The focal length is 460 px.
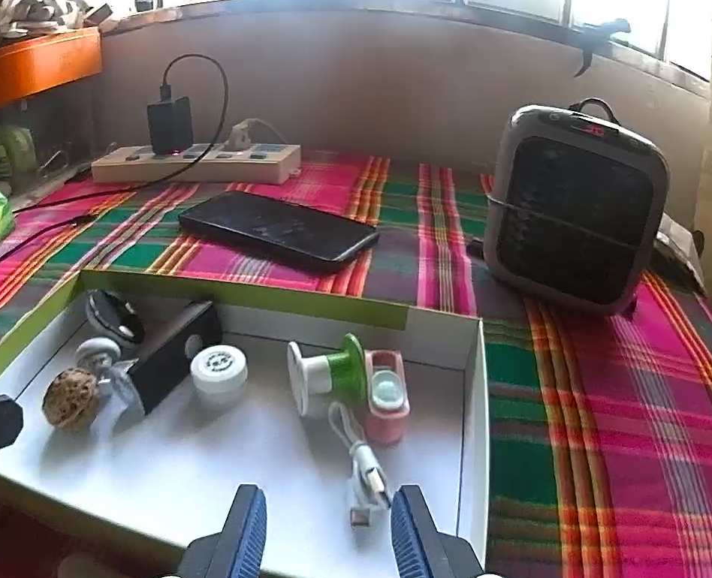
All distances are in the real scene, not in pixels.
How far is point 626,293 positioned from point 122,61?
2.297 feet

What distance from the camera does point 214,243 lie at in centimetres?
35.3

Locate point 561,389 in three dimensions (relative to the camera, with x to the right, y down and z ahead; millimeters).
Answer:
(117, 52, 239)

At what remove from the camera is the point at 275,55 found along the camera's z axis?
0.561 m

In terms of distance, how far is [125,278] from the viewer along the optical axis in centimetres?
25.0

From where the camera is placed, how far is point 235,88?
1.926 ft

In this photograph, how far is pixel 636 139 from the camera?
0.807 ft

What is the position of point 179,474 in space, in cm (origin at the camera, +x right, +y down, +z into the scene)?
(-7.5, 7.7, 17.6)

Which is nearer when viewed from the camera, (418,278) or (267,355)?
(267,355)

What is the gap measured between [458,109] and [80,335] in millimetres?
498

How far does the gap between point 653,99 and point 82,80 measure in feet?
2.565

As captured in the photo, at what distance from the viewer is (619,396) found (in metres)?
0.238

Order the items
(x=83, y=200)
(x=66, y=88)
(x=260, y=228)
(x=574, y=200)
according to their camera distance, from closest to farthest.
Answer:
(x=574, y=200) → (x=260, y=228) → (x=83, y=200) → (x=66, y=88)

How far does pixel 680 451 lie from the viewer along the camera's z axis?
0.666 ft

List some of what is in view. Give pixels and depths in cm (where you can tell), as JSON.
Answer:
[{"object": "white round cap", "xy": [219, 375], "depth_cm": 20.2}, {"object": "white USB cable", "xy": [366, 473]}, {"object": "black phone", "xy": [279, 229], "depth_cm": 35.7}, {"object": "shallow white tray", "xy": [215, 480], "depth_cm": 17.5}, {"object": "brown pitted ball", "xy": [70, 400], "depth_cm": 17.7}, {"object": "grey heater", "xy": [576, 206], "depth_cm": 27.1}]

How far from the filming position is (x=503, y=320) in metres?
0.291

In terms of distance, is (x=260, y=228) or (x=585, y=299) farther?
(x=260, y=228)

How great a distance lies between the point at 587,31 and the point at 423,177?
0.310 metres
